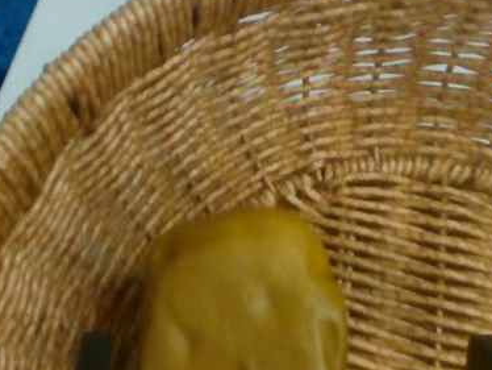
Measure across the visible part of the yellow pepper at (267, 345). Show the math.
Physical size ≈ 5.3 cm
Edge pixels: (138, 349), (347, 344)
Size in the image = √((347 − 138)² + (349 − 344)²) = 209 px
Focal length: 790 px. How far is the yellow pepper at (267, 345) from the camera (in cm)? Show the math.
Depth = focal length × physical size ÷ size in the image = 790 × 5.3 ÷ 209 = 20.0 cm
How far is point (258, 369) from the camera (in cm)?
19.4
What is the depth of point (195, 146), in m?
0.250
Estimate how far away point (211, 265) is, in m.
0.205
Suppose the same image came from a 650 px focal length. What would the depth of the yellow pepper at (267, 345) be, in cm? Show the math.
Depth = focal length × physical size ÷ size in the image = 650 × 5.3 ÷ 209 = 16.5 cm
